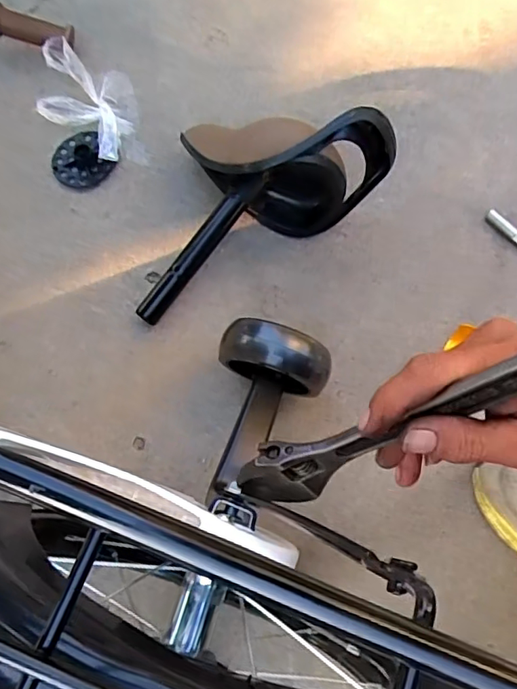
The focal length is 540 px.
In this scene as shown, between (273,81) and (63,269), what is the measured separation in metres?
0.324

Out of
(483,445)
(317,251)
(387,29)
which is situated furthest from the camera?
(387,29)

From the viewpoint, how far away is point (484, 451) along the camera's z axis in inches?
10.13

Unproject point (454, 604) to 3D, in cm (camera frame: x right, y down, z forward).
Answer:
(18.0, 23.8, 49.4)

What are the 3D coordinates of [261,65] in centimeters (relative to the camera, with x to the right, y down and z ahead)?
(0.4, -32.7, 63.2)

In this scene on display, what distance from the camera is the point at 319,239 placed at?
1.910 feet

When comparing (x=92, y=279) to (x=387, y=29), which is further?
(x=387, y=29)

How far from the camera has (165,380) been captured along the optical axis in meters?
0.546

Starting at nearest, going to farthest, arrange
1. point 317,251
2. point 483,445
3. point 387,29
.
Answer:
point 483,445 → point 317,251 → point 387,29

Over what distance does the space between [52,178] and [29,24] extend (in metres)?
0.176

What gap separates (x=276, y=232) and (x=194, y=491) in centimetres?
28.2

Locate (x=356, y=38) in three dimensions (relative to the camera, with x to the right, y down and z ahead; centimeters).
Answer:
(11.6, -36.1, 63.7)

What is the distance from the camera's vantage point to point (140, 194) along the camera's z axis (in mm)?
594

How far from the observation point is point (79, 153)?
1.949ft

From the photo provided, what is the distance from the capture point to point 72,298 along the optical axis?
0.571 m

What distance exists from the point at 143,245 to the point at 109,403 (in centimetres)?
17.3

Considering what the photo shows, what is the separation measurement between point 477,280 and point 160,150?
37.3 cm

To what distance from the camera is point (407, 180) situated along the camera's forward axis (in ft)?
1.946

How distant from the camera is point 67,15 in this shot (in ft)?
2.123

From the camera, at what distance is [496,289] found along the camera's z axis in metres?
0.569

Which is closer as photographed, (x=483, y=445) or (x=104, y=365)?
(x=483, y=445)

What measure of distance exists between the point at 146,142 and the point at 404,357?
36.6 centimetres
